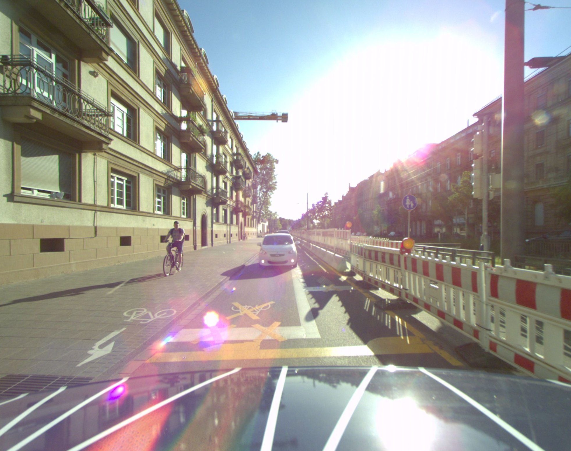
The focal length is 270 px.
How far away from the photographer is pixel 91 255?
31.6 ft

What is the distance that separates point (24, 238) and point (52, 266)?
1.22 metres

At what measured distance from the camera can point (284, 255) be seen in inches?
460

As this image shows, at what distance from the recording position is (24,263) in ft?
23.6

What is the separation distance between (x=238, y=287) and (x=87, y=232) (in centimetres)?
595

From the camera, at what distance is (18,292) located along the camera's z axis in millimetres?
6470

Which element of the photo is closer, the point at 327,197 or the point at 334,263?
the point at 334,263

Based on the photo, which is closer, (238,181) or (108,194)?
(108,194)

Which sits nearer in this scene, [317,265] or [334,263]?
[334,263]

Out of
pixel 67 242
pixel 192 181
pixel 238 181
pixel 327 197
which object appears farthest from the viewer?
pixel 238 181

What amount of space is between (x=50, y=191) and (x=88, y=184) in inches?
55.3

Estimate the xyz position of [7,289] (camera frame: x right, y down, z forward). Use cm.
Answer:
(-705, 162, 668)

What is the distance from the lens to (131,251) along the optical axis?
12.0m

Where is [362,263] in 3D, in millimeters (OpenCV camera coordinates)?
(2192, 1107, 7540)

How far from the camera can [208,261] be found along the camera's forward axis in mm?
13883

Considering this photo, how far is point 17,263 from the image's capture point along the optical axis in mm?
6987

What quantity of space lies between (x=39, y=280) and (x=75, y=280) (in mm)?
828

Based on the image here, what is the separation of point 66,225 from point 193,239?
11232 millimetres

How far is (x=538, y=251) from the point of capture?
13.7 m

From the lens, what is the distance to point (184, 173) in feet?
62.2

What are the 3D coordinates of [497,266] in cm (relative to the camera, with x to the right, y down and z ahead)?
(421, 82, 527)

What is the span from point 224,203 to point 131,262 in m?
16.3

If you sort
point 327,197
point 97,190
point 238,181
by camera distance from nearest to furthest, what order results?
point 97,190 → point 327,197 → point 238,181
